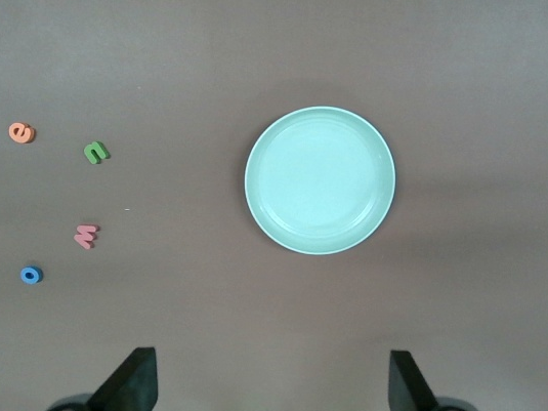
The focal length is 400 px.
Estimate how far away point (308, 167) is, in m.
0.535
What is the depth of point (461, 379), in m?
0.650
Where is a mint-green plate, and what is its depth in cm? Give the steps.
Pixel: (319, 171)
Edge pixels: (245, 180), (394, 180)
Size in pixels = 394 − 245 = 149 px
True size ≈ 19.7 cm
Depth = focal length × true size ÷ size in pixels = 400 × 19.7 ÷ 149 = 52.9 cm
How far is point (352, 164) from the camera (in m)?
0.536
